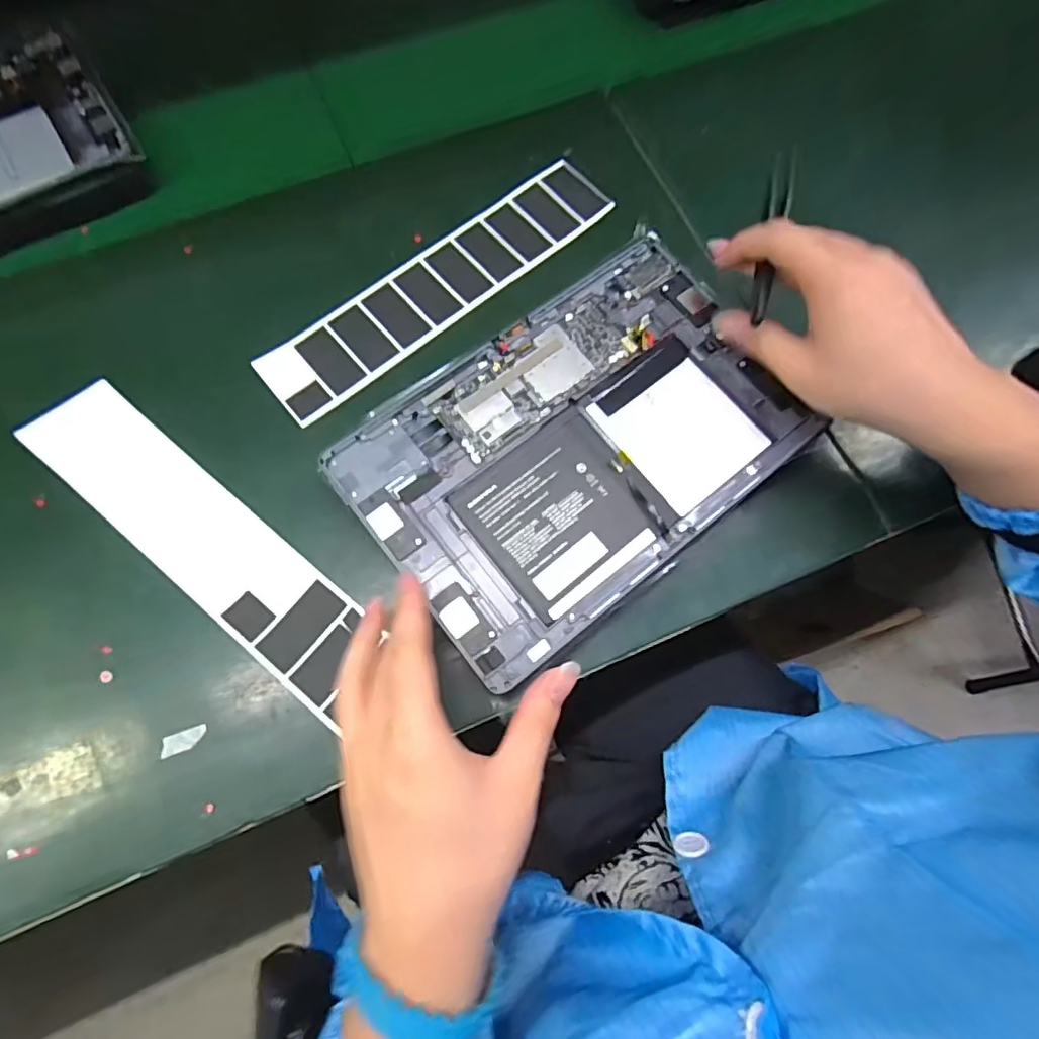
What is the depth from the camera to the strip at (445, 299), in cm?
39.9
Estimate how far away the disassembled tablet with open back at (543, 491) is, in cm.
33.9
